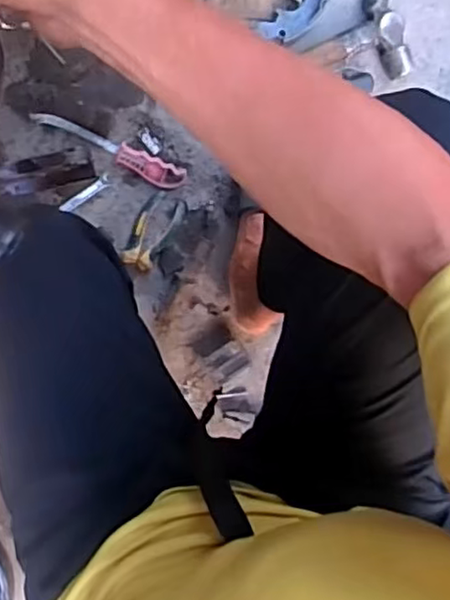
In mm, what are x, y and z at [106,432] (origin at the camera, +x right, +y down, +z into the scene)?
(-118, 131, 648)

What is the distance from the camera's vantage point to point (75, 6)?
0.35 metres

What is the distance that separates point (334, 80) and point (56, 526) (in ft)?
1.63

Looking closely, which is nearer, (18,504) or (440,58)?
(18,504)

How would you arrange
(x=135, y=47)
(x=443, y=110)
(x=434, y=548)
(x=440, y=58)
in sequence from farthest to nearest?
1. (x=440, y=58)
2. (x=443, y=110)
3. (x=135, y=47)
4. (x=434, y=548)

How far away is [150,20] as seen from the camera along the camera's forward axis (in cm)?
34.6

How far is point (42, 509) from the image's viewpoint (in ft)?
2.10

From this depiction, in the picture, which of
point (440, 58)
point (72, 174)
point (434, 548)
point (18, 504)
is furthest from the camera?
point (440, 58)

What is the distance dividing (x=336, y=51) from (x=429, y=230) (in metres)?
0.60

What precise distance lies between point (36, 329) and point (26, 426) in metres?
0.10

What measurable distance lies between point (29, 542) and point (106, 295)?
0.821 feet

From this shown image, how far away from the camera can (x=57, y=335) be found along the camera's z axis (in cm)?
65.7

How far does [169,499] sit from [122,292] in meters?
0.22

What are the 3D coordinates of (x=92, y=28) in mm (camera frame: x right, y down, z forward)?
(-74, -151, 358)

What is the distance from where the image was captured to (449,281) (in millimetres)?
329

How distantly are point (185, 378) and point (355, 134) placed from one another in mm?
619

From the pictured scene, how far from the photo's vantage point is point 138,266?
2.898 feet

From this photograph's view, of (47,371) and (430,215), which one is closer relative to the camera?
(430,215)

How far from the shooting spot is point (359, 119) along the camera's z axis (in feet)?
1.10

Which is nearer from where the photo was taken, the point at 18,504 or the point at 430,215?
the point at 430,215

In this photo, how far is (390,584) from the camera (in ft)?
1.02

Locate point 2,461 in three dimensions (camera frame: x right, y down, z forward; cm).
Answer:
(-22.1, 16.0, 65.2)

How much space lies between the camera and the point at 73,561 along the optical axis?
0.63m
